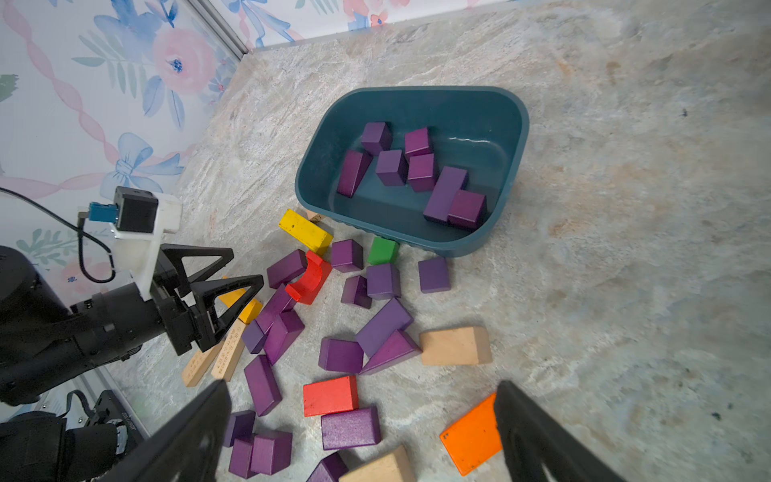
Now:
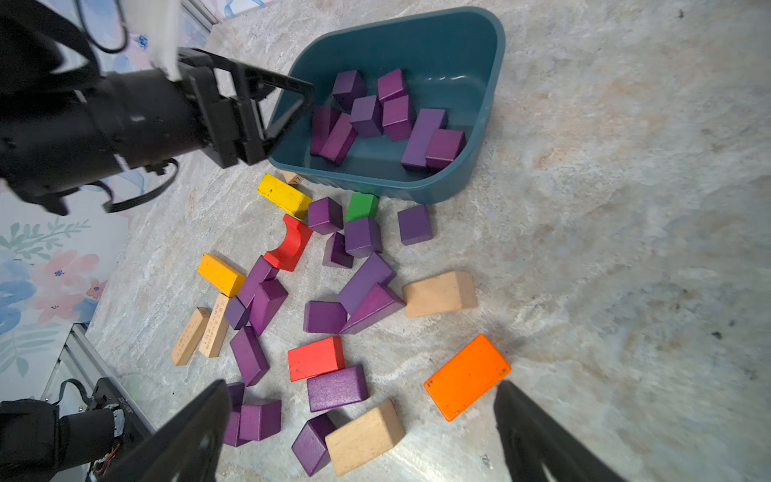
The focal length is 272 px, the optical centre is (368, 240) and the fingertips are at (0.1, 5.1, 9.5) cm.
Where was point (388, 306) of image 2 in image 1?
[407, 354]
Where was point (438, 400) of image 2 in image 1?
[453, 453]
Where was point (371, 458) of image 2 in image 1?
out of view
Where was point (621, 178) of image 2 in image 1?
[629, 255]
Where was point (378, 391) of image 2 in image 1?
[391, 435]
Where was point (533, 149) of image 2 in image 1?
[548, 217]
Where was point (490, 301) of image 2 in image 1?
[503, 358]
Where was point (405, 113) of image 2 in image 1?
[430, 170]
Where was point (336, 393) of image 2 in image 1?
[350, 433]
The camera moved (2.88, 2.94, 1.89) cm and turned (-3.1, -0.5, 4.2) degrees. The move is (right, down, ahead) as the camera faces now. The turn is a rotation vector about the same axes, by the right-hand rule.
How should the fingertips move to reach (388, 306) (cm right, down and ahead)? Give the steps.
In image 1: (407, 354)
Lens distortion: small
With the camera's turn undone = (407, 354) rotated by (3.1, 0.5, -4.2) degrees = (416, 334)
Disparity in x = 416 - 388 = 28 px
Pixels from centre = 416 - 368 = 48 px
Depth = (focal length * move right - pixels from centre * move ahead) / disparity = (272 * 2.88 - 48 * 1.89) / 28 = (783.36 - 90.72) / 28 = 692.64 / 28 = 24.7 cm
Right of the camera ~ 1.9 cm
Down from the camera ~ 5.6 cm
From the fingertips = (right, down, depth) - fingertips = (1.9, 5.6, 24.7) - (0.1, 5.1, 9.5) = (1.8, 0.5, 15.2) cm
If I closed now, would that point be between the fingertips? no
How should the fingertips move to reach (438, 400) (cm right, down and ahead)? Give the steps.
In image 1: (453, 453)
Lens distortion: small
With the camera's turn undone = (453, 453) rotated by (3.1, 0.5, -4.2) degrees = (467, 424)
Disparity in x = 467 - 438 = 29 px
Pixels from centre = 467 - 368 = 99 px
Depth = (focal length * move right - pixels from centre * move ahead) / disparity = (272 * 2.88 - 99 * 1.89) / 29 = (783.36 - 187.11) / 29 = 596.25 / 29 = 20.6 cm
Right of the camera ~ 5.4 cm
Down from the camera ~ 11.3 cm
From the fingertips = (right, down, depth) - fingertips = (5.4, 11.3, 20.6) - (0.1, 5.1, 9.5) = (5.3, 6.2, 11.1) cm
If I closed now, would that point be between the fingertips? no
